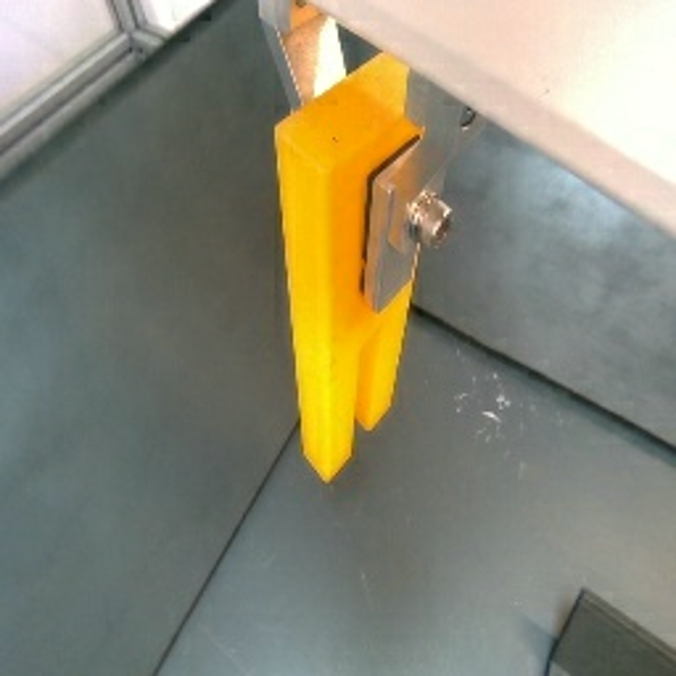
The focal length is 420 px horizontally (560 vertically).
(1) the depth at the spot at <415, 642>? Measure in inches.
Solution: Measured from the camera, the spot at <415, 642> is 10.4 inches away.
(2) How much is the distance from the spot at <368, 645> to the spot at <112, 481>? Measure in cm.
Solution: The spot at <112, 481> lies at a distance from the spot at <368, 645> of about 17.8 centimeters.
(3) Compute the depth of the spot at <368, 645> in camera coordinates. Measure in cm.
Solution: The camera sees the spot at <368, 645> at a depth of 26.5 centimeters.
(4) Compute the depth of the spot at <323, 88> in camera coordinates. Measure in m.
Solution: The estimated depth of the spot at <323, 88> from the camera is 0.126 meters.
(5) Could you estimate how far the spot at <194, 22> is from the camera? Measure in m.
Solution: Looking through the camera, the spot at <194, 22> is about 0.288 meters away.
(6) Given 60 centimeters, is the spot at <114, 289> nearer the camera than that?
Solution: yes
